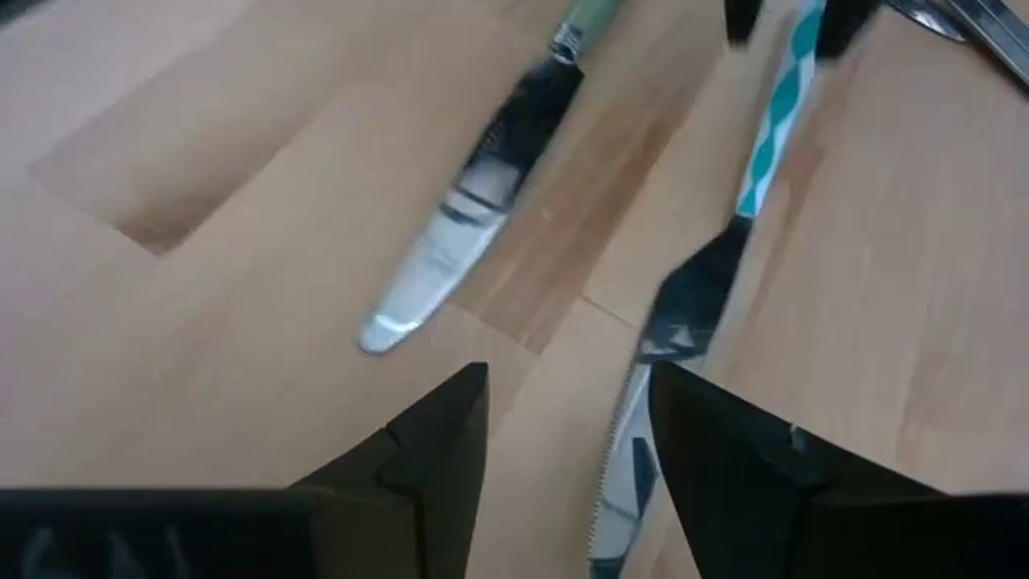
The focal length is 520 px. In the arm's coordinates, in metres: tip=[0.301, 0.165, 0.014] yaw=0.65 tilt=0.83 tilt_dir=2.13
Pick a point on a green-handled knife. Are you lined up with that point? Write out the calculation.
Green-handled knife: at (473, 211)
Going straight down, the gripper lands at: (551, 403)
Offset right in the picture ≈ -0.021 m
Offset up in the picture ≈ 0.053 m
Picture right, in the arm's axes = (cos(yaw), sin(yaw)) = (cos(0.65), sin(0.65)) = (0.796, 0.605)
Picture up, in the arm's axes = (-sin(yaw), cos(yaw)) = (-0.605, 0.796)
Move = offset right × picture right + offset up × picture up = -0.021 × (0.796, 0.605) + 0.053 × (-0.605, 0.796) = (-0.049, 0.029) m
Goal = tip + move = (0.301, 0.165) + (-0.049, 0.029) = (0.252, 0.194) m
Length of the move = √((-0.049)² + 0.029²) = 0.057 m
Lined up (within 0.02 m)? 0.057 ≥ 0.02, so no
